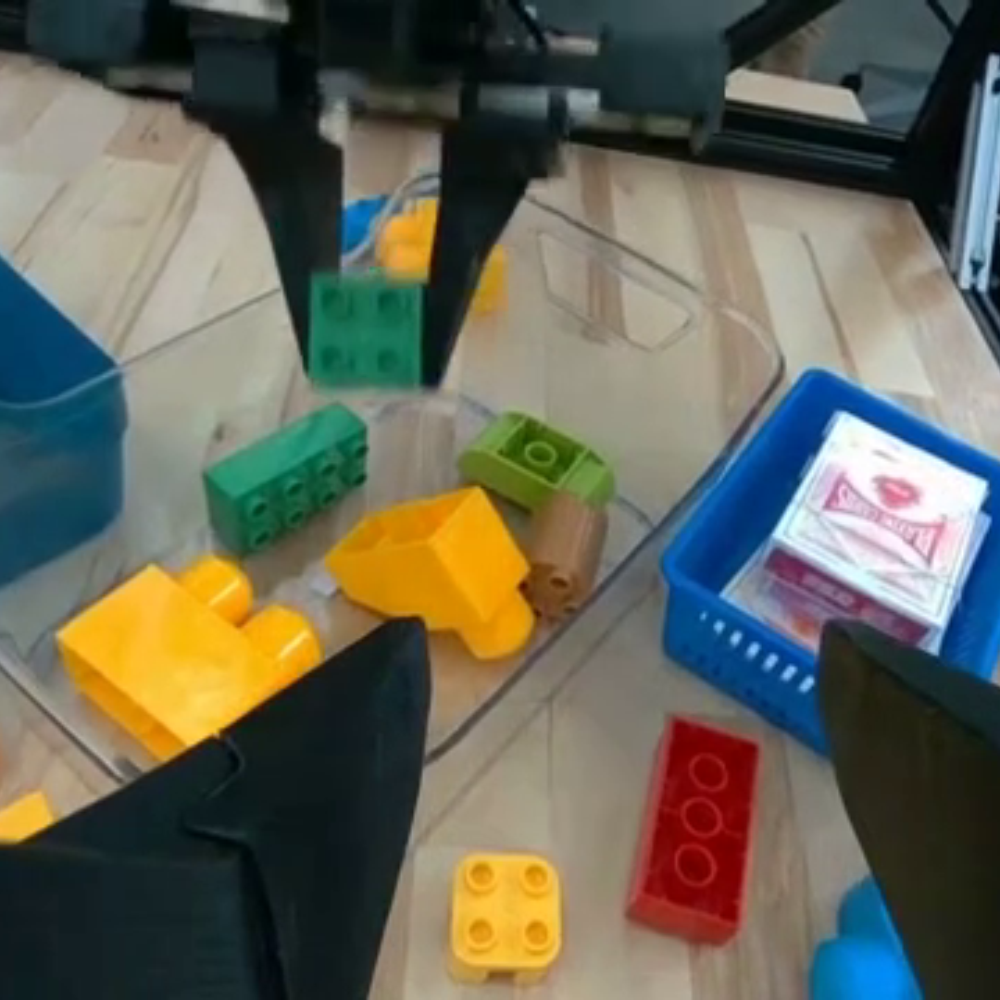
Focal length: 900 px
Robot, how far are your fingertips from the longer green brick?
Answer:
25.9 cm
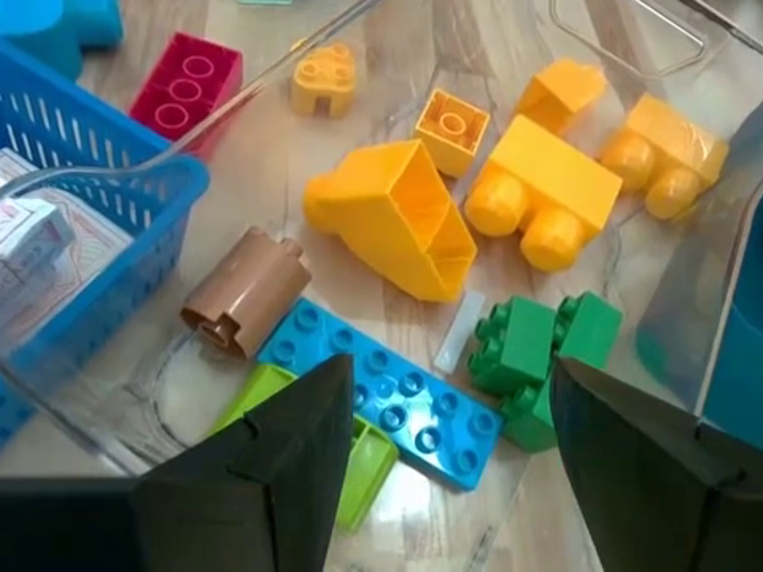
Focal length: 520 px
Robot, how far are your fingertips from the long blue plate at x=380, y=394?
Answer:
9.6 cm
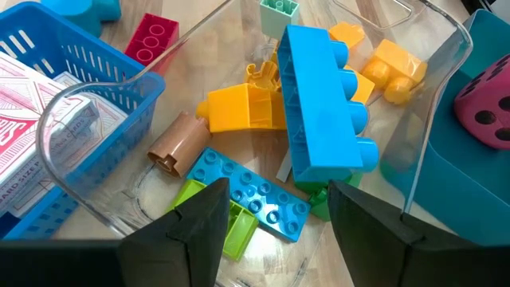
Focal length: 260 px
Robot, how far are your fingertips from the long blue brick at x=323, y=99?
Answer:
10.3 cm
